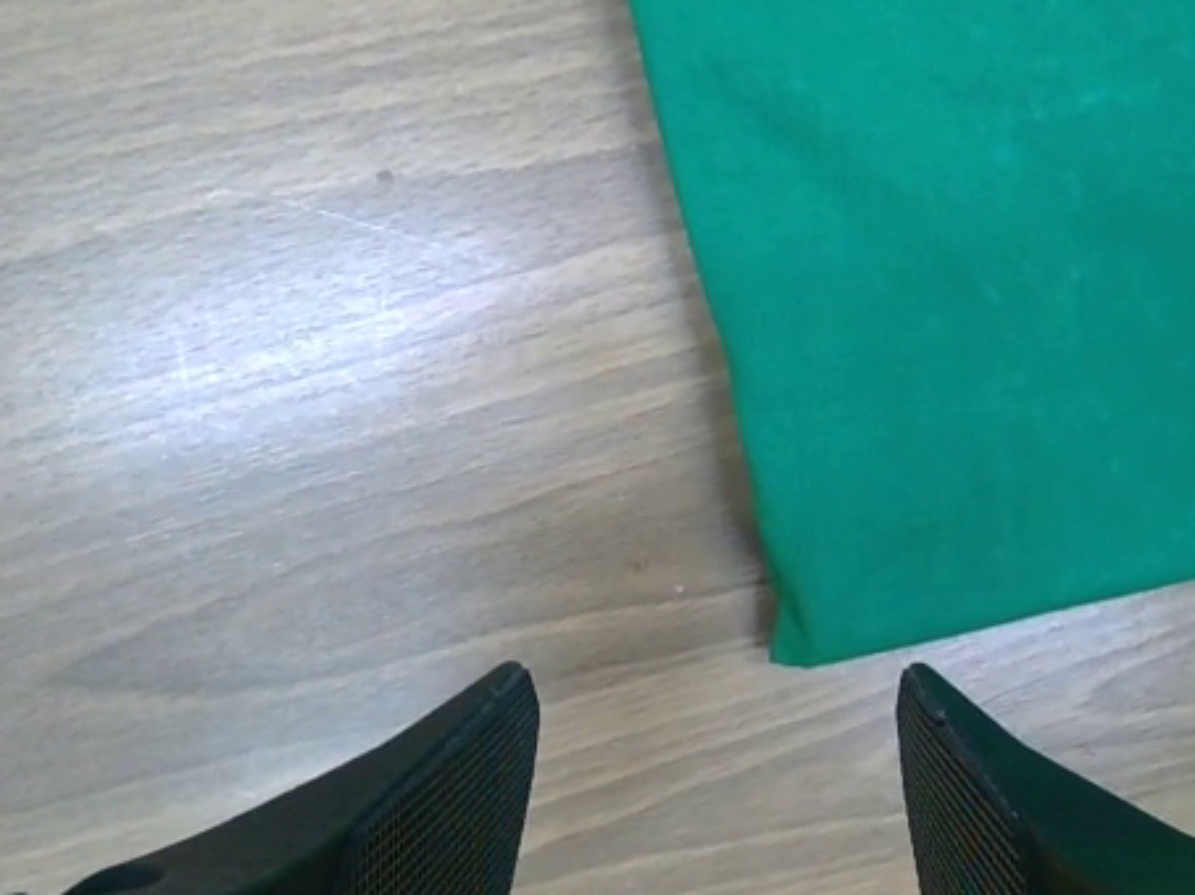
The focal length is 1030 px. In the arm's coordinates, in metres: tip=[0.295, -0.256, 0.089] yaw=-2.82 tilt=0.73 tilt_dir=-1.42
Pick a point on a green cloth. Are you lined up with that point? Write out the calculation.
Green cloth: pixel (1143, 251)
Going straight down, the gripper lands at: (675, 593)
Offset right in the image ≈ 0.099 m
Offset up in the image ≈ 0.071 m
Image right, in the arm's axes = (cos(yaw), sin(yaw)) = (cos(-2.82), sin(-2.82)) = (-0.949, -0.316)
Image up, in the arm's axes = (-sin(yaw), cos(yaw)) = (0.316, -0.949)
Move = offset right × image right + offset up × image up = 0.099 × (-0.949, -0.316) + 0.071 × (0.316, -0.949) = (-0.072, -0.099) m
New position = tip + move = (0.295, -0.256) + (-0.072, -0.099) = (0.223, -0.355) m
Distance to move = √((-0.072)² + (-0.099)²) = 0.122 m
Lined up (within 0.02 m)? 0.122 ≥ 0.02, so no
